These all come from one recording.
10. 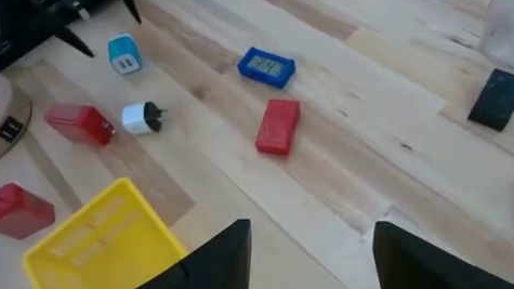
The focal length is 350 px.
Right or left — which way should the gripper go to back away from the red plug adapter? Right.
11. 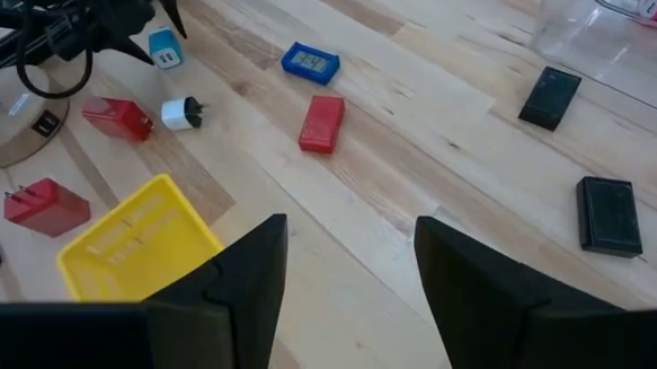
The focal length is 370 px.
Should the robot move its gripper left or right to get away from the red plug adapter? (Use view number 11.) Right.
